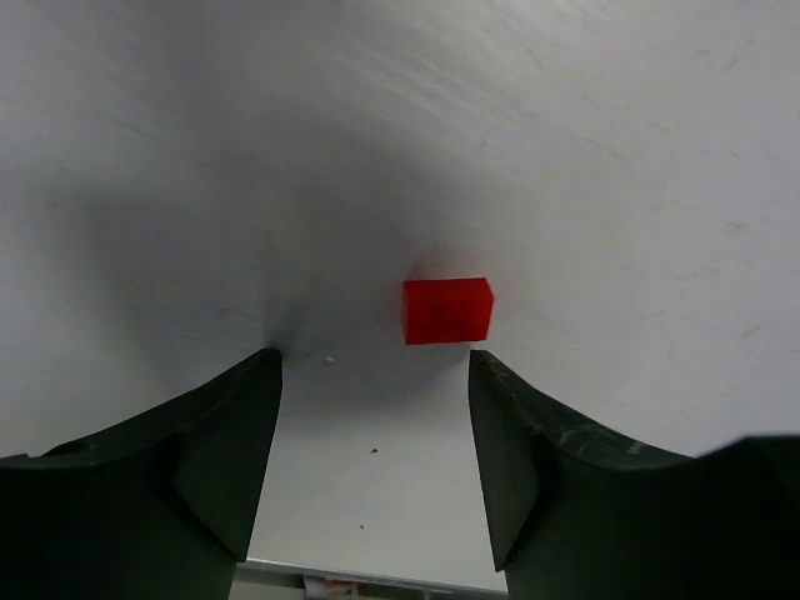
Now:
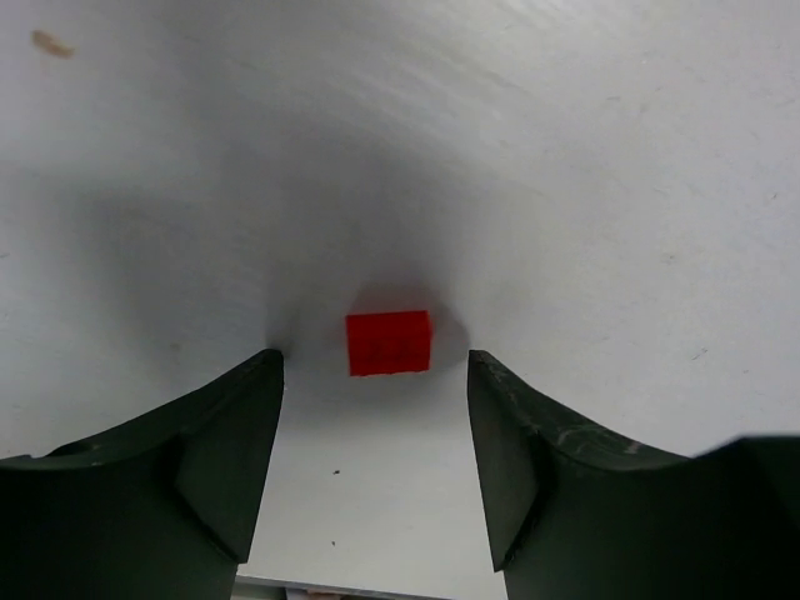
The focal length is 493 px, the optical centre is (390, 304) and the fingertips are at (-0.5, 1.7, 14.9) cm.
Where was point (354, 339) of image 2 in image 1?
[412, 305]
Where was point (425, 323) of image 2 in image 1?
[483, 291]
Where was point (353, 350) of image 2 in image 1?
[410, 318]
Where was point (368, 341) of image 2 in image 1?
[426, 308]
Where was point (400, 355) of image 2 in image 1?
[459, 323]
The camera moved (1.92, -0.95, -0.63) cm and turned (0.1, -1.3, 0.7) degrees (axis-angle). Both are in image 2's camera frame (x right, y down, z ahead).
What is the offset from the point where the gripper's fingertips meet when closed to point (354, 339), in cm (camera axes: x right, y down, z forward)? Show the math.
Same point in image 1: (412, 305)
Lens distortion: small
Corrected for the turn = (412, 305) rotated by (-0.1, 1.3, -0.7) degrees = (423, 306)
Parallax in x = 423 - 354 = 69 px
Pixels from centre = 423 - 390 = 33 px
Depth = (focal length * move right - pixels from centre * move ahead) / parallax = (493 * 1.92 - 33 * (-0.63)) / 69 = (946.56 - (-20.79)) / 69 = 967.35 / 69 = 14.0 cm
Right of the camera = (x - centre x) * depth / focal length = (354 - 390) * 14.0 / 493 = -1.0 cm
Down from the camera = (y - centre y) * depth / focal length = (339 - 304) * 14.0 / 493 = 1.0 cm
Offset = (right, down, depth) - fingertips = (-1.0, 1.0, 14.0) - (-0.5, 1.7, 14.9) = (-0.5, -0.7, -0.9) cm
Between the fingers? maybe
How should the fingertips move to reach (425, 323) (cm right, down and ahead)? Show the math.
Same point in image 1: (483, 291)
Lens distortion: small
Corrected for the turn = (483, 291) rotated by (-0.1, 1.3, -0.7) degrees = (494, 291)
Parallax in x = 494 - 425 = 69 px
Pixels from centre = 494 - 390 = 104 px
Depth = (focal length * move right - pixels from centre * move ahead) / parallax = (493 * 1.92 - 104 * (-0.63)) / 69 = (946.56 - (-65.52)) / 69 = 1012.08 / 69 = 14.7 cm
Right of the camera = (x - centre x) * depth / focal length = (425 - 390) * 14.7 / 493 = 1.0 cm
Down from the camera = (y - centre y) * depth / focal length = (323 - 304) * 14.7 / 493 = 0.6 cm
Offset = (right, down, depth) - fingertips = (1.0, 0.6, 14.7) - (-0.5, 1.7, 14.9) = (1.5, -1.1, -0.2) cm
Between the fingers? maybe
